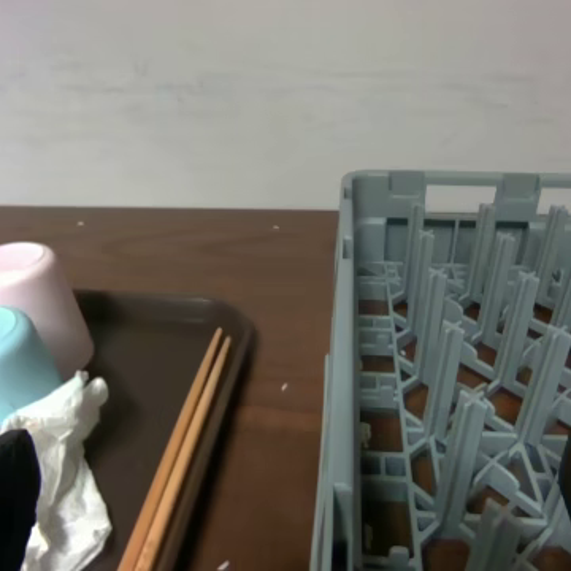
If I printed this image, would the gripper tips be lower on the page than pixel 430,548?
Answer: no
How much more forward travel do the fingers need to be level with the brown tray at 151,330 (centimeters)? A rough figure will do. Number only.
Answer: 28
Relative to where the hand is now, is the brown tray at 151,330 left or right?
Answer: left
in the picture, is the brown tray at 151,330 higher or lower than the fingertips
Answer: higher
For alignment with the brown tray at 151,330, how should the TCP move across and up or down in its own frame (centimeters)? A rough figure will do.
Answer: 12 to the left and 13 down
